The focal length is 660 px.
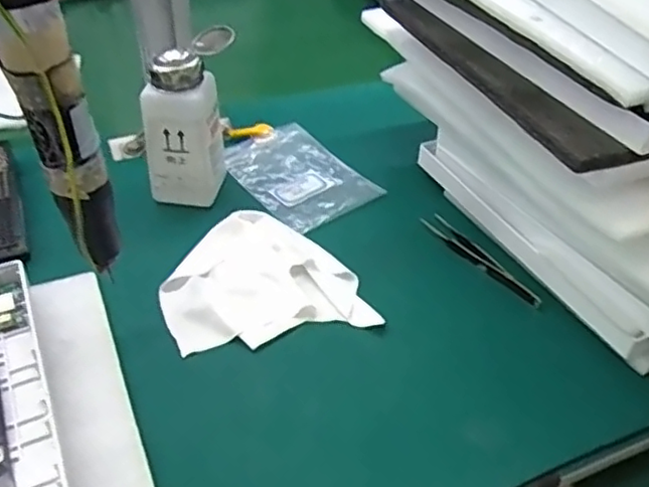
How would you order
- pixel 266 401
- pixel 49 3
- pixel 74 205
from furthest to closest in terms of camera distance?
1. pixel 266 401
2. pixel 74 205
3. pixel 49 3

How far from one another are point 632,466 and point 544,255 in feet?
0.488

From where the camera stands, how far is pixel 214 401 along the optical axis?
41.7cm

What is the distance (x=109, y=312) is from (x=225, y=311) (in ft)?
0.256

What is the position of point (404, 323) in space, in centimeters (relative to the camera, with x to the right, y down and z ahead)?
(5.7, 5.6, 46.7)

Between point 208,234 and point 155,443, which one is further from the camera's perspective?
point 208,234

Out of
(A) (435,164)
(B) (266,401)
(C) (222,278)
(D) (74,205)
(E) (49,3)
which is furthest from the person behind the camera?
(A) (435,164)

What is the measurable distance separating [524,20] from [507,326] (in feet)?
0.669

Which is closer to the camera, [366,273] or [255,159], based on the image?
[366,273]

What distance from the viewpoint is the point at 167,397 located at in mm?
413

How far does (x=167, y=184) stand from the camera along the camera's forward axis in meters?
0.516

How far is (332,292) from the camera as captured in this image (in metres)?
0.483

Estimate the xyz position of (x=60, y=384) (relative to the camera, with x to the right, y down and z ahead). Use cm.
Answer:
(-16.5, 8.9, 41.5)

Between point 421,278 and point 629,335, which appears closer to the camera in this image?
point 629,335

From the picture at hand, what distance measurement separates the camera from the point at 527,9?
15.88 inches

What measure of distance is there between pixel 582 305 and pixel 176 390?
277 millimetres

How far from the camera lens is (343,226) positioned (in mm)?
543

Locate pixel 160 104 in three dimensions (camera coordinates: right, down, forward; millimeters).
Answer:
(-119, -101, 482)

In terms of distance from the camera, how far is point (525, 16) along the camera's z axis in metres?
0.403

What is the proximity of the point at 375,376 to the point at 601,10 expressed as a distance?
0.259 m

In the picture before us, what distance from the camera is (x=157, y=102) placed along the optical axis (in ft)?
1.577

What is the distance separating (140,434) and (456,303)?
232 mm

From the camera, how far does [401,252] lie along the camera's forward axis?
0.517 meters
